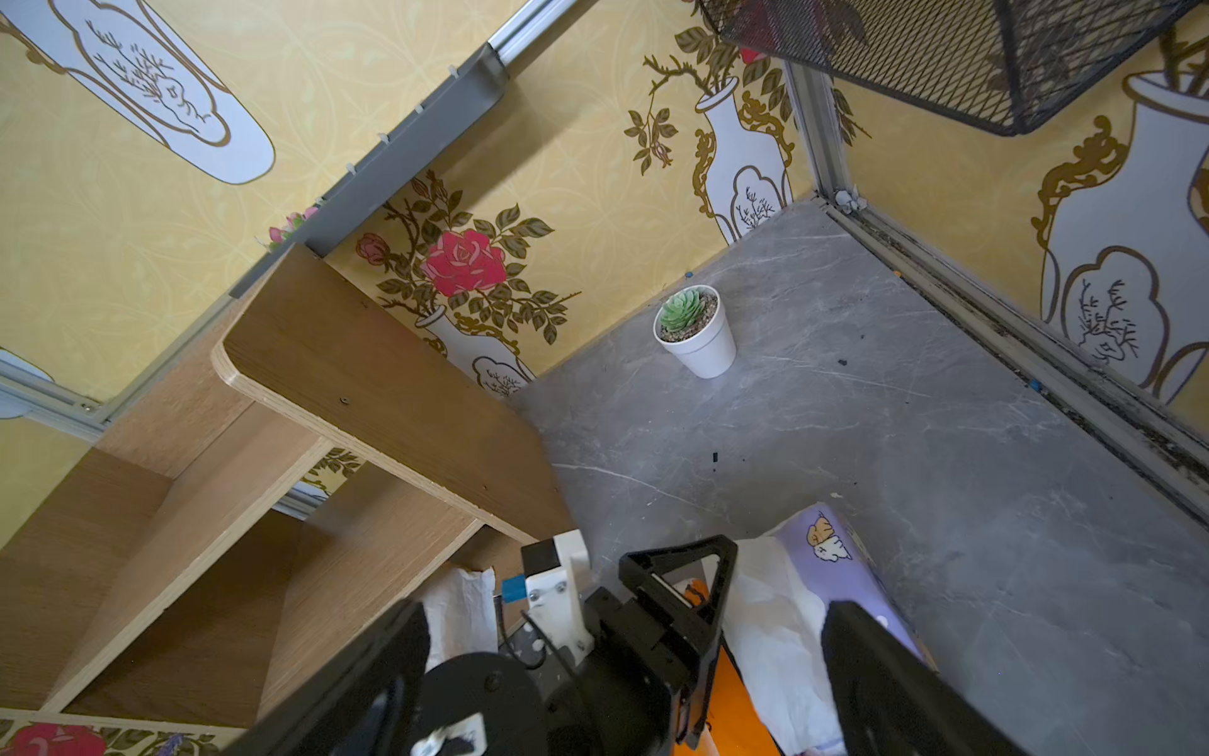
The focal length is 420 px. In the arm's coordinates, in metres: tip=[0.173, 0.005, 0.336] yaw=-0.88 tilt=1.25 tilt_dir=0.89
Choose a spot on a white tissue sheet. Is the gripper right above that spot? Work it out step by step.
White tissue sheet: pixel (774, 615)
Going straight down, the gripper lands at: (859, 741)
Gap right in the picture ~ -0.024 m
Gap up in the picture ~ 0.064 m
Picture right, in the arm's axes = (cos(yaw), sin(yaw)) = (cos(-0.88), sin(-0.88)) = (0.637, -0.771)
Picture up, in the arm's axes = (-sin(yaw), cos(yaw)) = (0.771, 0.637)
Move = gap right * picture right + gap up * picture up = -0.024 * (0.637, -0.771) + 0.064 * (0.771, 0.637) = (0.034, 0.059) m
Target = tip + move = (0.173, 0.005) + (0.034, 0.059) = (0.207, 0.064) m
Length of the move = sqrt(0.034**2 + 0.059**2) = 0.068 m
Lined up (within 0.02 m)? 0.068 >= 0.02, so no
